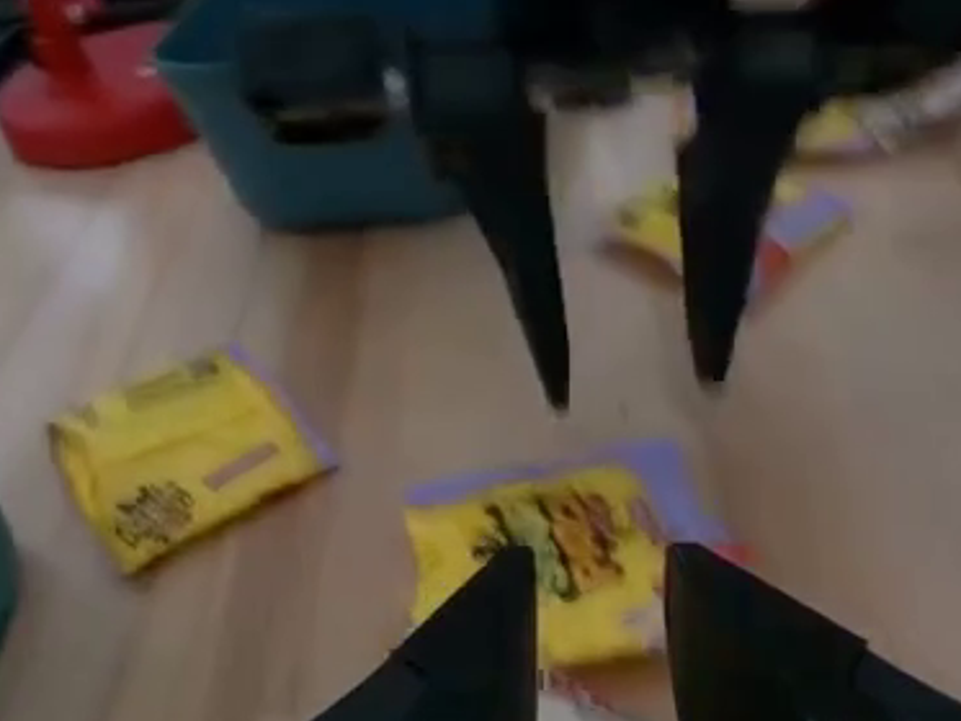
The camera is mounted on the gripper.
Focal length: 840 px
What's the grasp width for the yellow packet at column 184, row 446 (centimetres)? Reply in plain English.
About 7.1 cm, judging by the image.
Tell me how far into the scene the yellow packet at column 184, row 446 sits, measured from the camera. I need it in centimetres. Reply in plain English.
The depth is 26.4 cm.
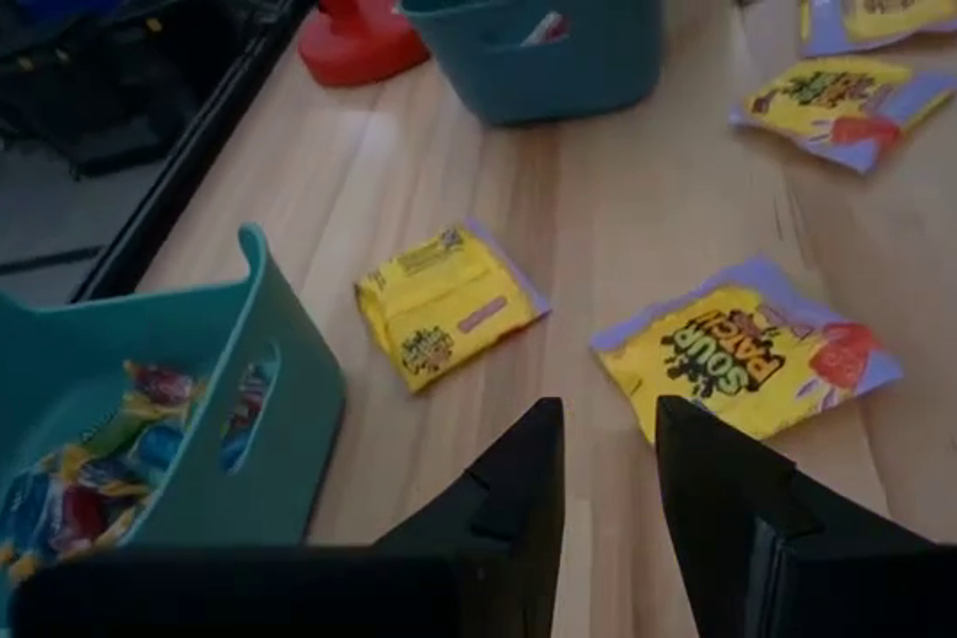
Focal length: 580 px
What's the grasp width for the big yellow packet at column 445, row 298 (centimetres)? Reply in plain English.
About 7.2 cm, judging by the image.
Tell me how far into the scene the teal bin at column 583, row 73 sits, measured from the camera. I need it in centimetres. Reply in plain English.
The depth is 30.5 cm.
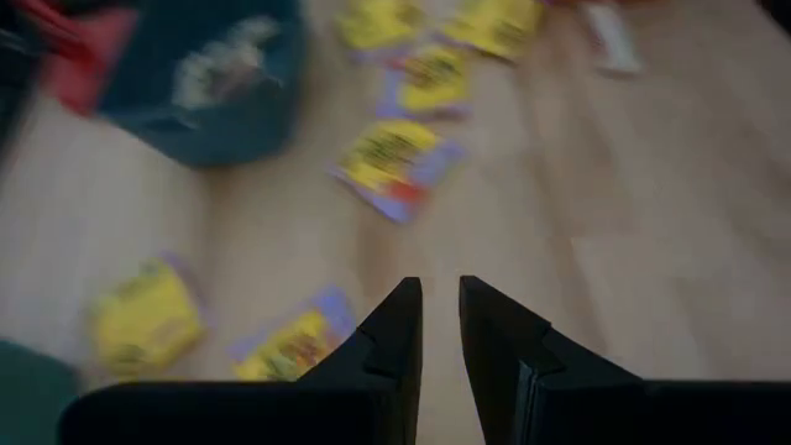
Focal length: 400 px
What's the grasp width for the yellow candy packet at column 146, row 320 (centimetres)? Reply in plain English.
About 7.2 cm, judging by the image.
Tell me how far into the scene the yellow candy packet at column 146, row 320 sits, measured from the camera. I need it in centimetres. Reply in plain English.
The depth is 28.1 cm.
